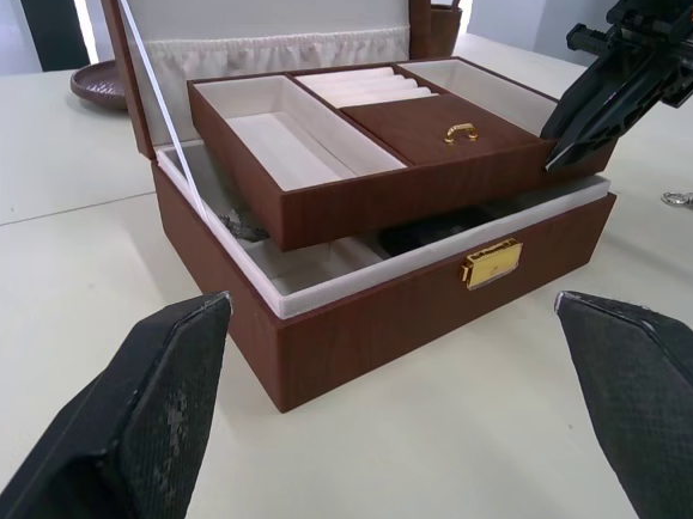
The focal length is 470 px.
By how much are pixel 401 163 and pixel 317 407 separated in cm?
12.0

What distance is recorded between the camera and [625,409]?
7.7 centimetres

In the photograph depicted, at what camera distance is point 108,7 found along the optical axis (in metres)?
0.25

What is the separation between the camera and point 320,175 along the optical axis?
25.6 cm

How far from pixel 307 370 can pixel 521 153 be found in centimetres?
14.9

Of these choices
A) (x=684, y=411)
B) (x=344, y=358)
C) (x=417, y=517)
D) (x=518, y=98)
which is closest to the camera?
(x=684, y=411)

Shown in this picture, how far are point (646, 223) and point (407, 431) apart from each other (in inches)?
10.85

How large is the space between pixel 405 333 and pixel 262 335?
69 mm

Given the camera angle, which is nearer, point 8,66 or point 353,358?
point 353,358

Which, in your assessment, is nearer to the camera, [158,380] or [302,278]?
[158,380]

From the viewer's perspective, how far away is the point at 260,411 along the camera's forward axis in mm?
201

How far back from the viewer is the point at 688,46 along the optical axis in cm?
21.0

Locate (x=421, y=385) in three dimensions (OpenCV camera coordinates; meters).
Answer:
(0.035, 0.058, 0.217)

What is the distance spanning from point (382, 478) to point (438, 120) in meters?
0.20

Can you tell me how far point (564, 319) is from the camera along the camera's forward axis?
100 mm

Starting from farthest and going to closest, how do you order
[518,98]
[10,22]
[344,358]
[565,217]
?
[10,22], [518,98], [565,217], [344,358]

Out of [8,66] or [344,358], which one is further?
[8,66]

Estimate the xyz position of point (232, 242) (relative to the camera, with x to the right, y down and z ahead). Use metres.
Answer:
(-0.048, -0.007, 0.202)

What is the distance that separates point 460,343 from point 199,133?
200 millimetres

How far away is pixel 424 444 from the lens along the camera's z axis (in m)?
0.19

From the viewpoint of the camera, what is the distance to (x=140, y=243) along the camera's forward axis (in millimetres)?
300

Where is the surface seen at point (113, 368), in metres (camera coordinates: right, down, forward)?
(-0.033, 0.016, 0.067)

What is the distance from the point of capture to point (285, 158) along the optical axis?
10.55 inches
